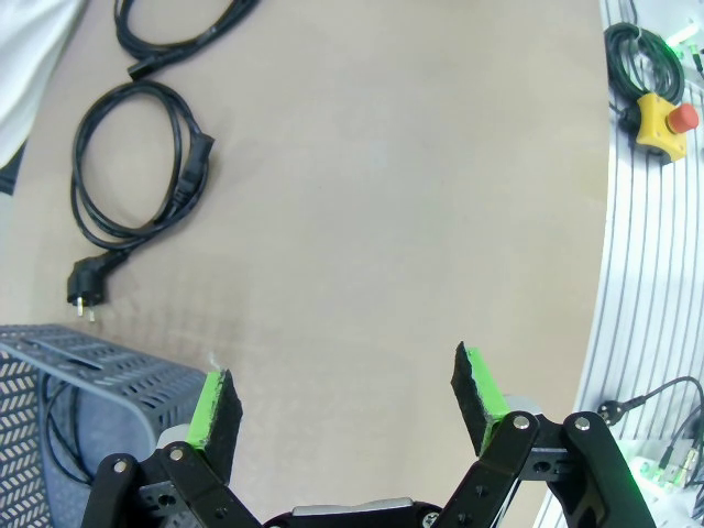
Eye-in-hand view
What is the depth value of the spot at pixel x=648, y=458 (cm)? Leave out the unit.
42.0

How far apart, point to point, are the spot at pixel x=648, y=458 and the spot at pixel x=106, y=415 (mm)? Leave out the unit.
687

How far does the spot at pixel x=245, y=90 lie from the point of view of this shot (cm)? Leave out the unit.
31.8

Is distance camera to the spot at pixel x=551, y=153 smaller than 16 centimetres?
No

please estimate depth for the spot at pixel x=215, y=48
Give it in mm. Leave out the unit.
320

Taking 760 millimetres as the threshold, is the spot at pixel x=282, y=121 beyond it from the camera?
No

